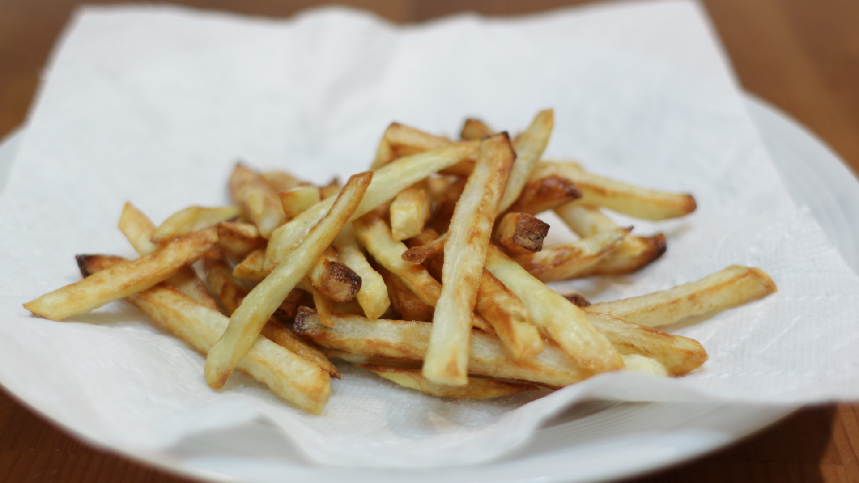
Bigger in real life: the pile of french fries at 410,275 or the french fry at 418,342?
(a) the french fry (b) the pile of french fries
-> b
Jaw opening for the french fry at 418,342?
(a) 22 mm (b) 11 mm
-> b
Compute the depth of the pile of french fries at 410,275 in camera coordinates.
(a) 154 mm (b) 221 mm
-> b
